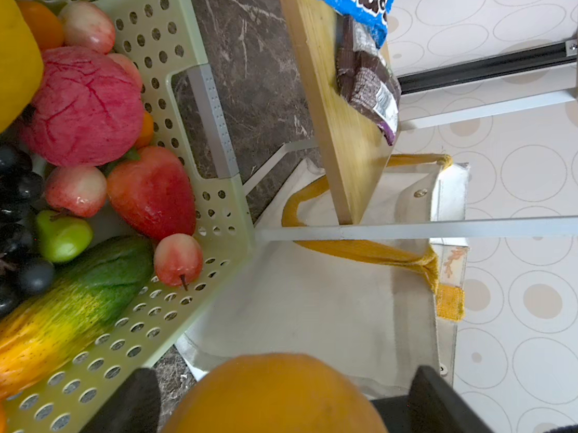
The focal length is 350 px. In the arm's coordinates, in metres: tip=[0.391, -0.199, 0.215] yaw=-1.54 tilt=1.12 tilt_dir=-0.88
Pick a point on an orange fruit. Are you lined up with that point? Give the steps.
Orange fruit: pixel (273, 431)
Spot straight below the gripper: (0, 317)
Offset right in the picture ≈ -0.027 m (measured in the arm's xy plane; from this camera angle, the point appears right of the landing spot)
Offset up in the picture ≈ 0.005 m (measured in the arm's xy plane; from this camera angle, the point appears below the landing spot)
Picture right, in the arm's axes = (cos(yaw), sin(yaw)) = (cos(-1.54), sin(-1.54)) = (0.031, -1.000)
Picture up, in the arm's axes = (-sin(yaw), cos(yaw)) = (1.000, 0.031)
Move = offset right × picture right + offset up × picture up = -0.027 × (0.031, -1.000) + 0.005 × (1.000, 0.031) = (0.004, 0.027) m
New position = tip + move = (0.391, -0.199) + (0.004, 0.027) = (0.395, -0.172) m
Distance to move = √(0.004² + 0.027²) = 0.027 m
Lined up (within 0.02 m)? 0.027 ≥ 0.02, so no
